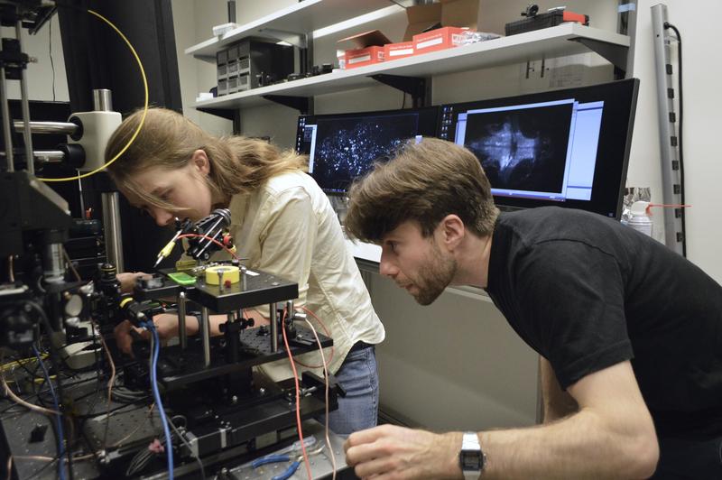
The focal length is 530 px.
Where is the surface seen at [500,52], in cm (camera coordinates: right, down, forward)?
(47, -63, 176)

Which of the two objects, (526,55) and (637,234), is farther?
(526,55)

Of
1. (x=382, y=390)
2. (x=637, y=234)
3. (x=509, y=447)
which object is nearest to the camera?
(x=509, y=447)

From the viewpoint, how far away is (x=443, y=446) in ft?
2.72

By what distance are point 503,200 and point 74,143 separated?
49.6 inches

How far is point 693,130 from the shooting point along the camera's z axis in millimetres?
1559

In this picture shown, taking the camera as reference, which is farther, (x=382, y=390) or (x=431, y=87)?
(x=382, y=390)

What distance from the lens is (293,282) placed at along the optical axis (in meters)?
0.86

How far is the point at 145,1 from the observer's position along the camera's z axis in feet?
5.71

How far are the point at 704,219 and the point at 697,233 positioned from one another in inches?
1.8

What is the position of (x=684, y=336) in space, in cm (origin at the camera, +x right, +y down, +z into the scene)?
(58, 17, 94)

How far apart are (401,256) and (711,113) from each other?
1.11 meters

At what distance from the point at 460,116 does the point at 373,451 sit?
137cm

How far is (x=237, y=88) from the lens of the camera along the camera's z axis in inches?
119

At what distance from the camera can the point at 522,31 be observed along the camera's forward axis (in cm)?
164

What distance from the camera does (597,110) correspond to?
149 centimetres

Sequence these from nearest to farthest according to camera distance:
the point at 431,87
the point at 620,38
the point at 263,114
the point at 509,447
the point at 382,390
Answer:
the point at 509,447
the point at 620,38
the point at 431,87
the point at 382,390
the point at 263,114

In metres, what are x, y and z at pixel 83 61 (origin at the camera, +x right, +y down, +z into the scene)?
(-0.96, -0.62, 1.83)

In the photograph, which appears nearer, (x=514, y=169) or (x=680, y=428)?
(x=680, y=428)

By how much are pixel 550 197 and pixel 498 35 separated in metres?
0.66

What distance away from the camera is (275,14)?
8.54 feet

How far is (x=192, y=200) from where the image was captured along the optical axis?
128cm

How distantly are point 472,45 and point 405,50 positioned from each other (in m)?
0.38
